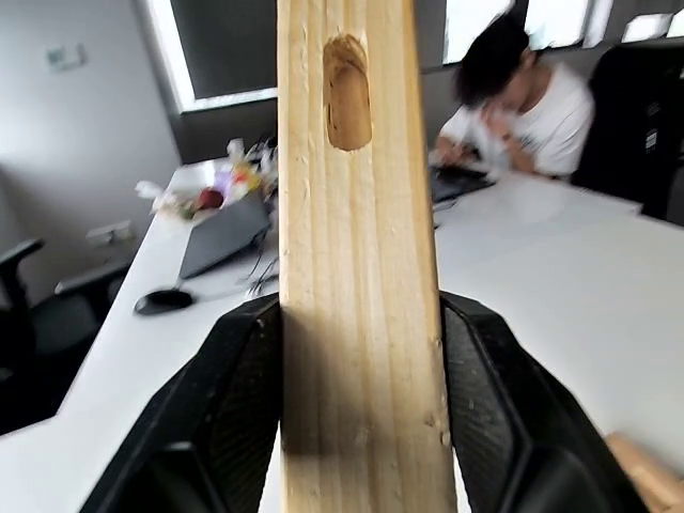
[request] Could you estimate how far the spot at 150,244 is from the camera (cm)?
[reply] 90.2
[request] Could you estimate how far the slotted leg @ 358,267 is from the camera (cm)?
[reply] 8.4
[request] Could you estimate how far the spot at 339,63 is from the camera (cm)?
[reply] 9.9
